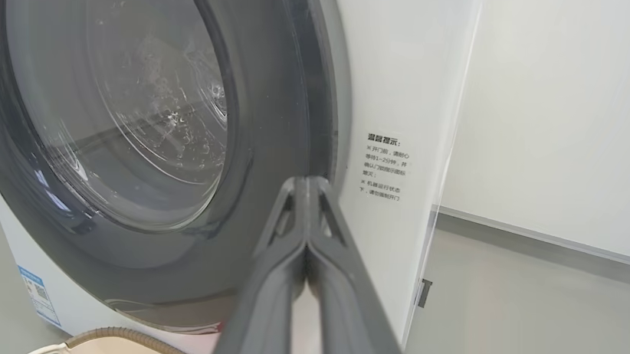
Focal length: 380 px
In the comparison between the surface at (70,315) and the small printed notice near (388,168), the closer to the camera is the small printed notice near (388,168).
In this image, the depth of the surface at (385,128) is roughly 27 centimetres.
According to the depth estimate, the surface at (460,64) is 24 centimetres from the camera.
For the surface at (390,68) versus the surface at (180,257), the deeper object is the surface at (180,257).
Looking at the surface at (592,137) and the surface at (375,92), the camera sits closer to the surface at (375,92).
